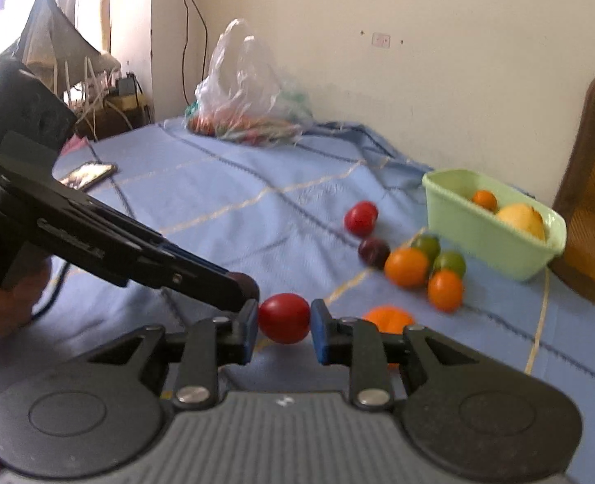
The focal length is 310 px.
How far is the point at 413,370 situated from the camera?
75mm

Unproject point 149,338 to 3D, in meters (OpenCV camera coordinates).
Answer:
(-0.043, 0.029, 0.079)

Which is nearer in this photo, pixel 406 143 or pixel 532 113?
pixel 532 113

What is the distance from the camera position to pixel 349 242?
0.277 meters

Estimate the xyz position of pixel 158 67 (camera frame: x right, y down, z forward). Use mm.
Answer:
(-369, -468, 664)

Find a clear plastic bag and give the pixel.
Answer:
(249,89)

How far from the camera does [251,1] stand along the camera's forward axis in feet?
1.742

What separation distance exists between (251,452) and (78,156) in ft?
2.009

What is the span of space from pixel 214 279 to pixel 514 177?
444mm

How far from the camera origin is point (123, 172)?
0.383 meters

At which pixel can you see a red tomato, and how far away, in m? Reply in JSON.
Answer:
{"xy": [284, 318], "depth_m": 0.137}

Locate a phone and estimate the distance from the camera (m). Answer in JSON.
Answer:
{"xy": [87, 175], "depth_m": 0.357}

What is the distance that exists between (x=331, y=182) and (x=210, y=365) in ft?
1.128

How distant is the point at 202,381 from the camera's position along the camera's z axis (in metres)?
0.062

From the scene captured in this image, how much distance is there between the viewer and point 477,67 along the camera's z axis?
33.6 cm

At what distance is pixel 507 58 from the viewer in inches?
11.64

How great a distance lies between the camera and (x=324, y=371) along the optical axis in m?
0.165

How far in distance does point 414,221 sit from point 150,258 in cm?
27.4

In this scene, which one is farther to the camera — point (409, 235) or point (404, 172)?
point (404, 172)

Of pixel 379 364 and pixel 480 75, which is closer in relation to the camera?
pixel 379 364
